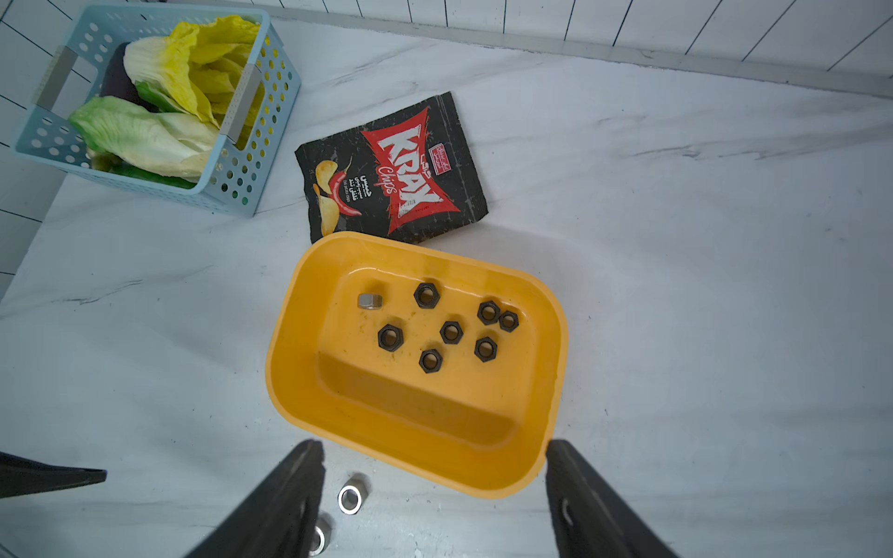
Operator question: is the silver nut at pixel x=370, y=301 to the gripper's left in this view? Return a boolean. true
If the hand keeps moving straight where it points, how far until the fingertips are level with the silver nut at pixel x=370, y=301? 21 cm
Looking at the gripper, is the small black hexagonal metal nut at pixel x=389, y=334 off to its left or its right? left
Project the fingertip-to-small black hexagonal metal nut at pixel x=389, y=334 vector onto the approach axis: how long is it? 21 cm
